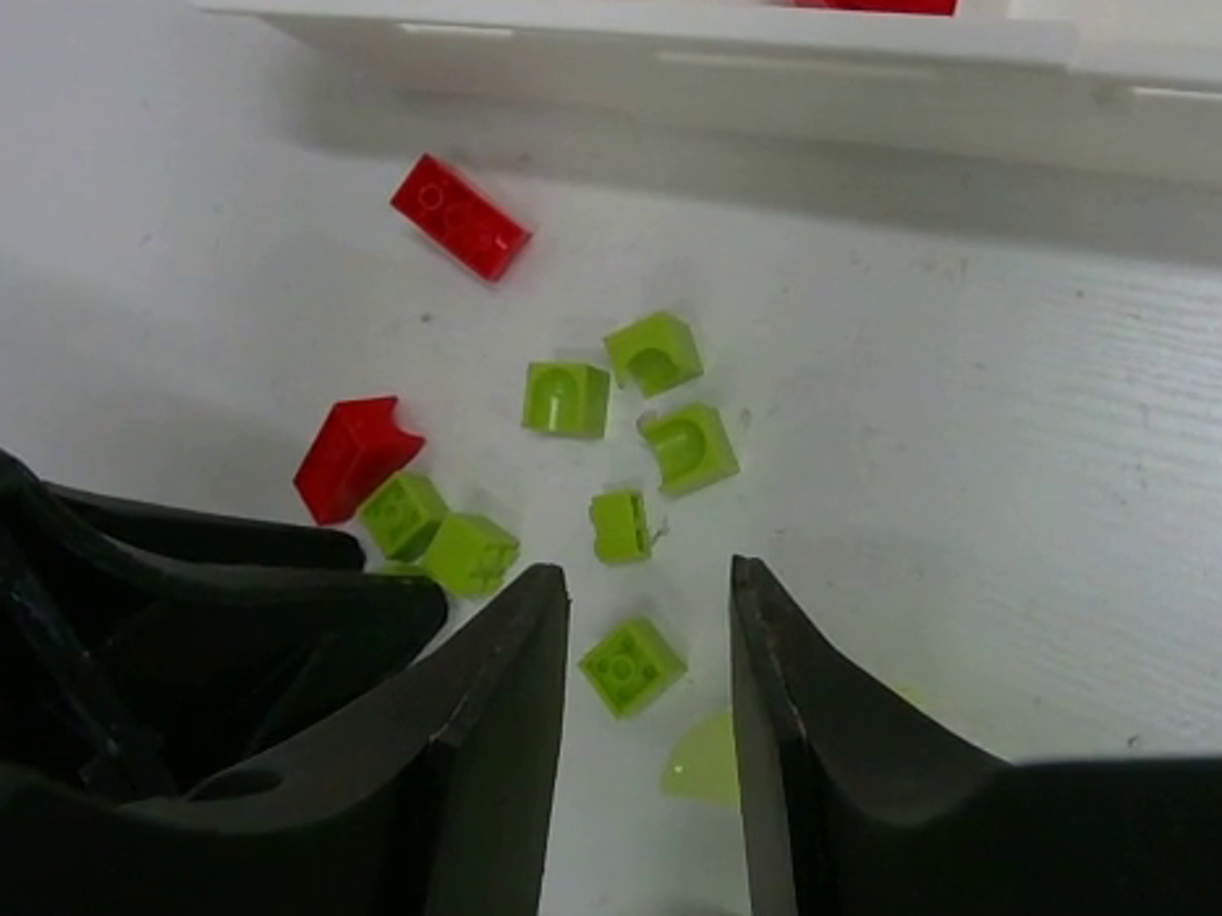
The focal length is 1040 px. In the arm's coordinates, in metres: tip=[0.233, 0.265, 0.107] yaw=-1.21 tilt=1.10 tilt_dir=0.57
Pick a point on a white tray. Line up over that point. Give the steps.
White tray: pixel (679, 64)
Spot straight below the gripper: (808, 602)
Error right in the image ≈ -0.007 m
Error up in the image ≈ 0.102 m
Image right, in the arm's axes = (cos(yaw), sin(yaw)) = (cos(-1.21), sin(-1.21)) = (0.353, -0.936)
Image up, in the arm's axes = (-sin(yaw), cos(yaw)) = (0.936, 0.353)
Move = error right × image right + error up × image up = -0.007 × (0.353, -0.936) + 0.102 × (0.936, 0.353) = (0.093, 0.043) m
Goal = tip + move = (0.233, 0.265) + (0.093, 0.043) = (0.326, 0.308) m
Distance to move = √(0.093² + 0.043²) = 0.102 m
Lined up already (within 0.02 m)? 0.102 ≥ 0.02, so no
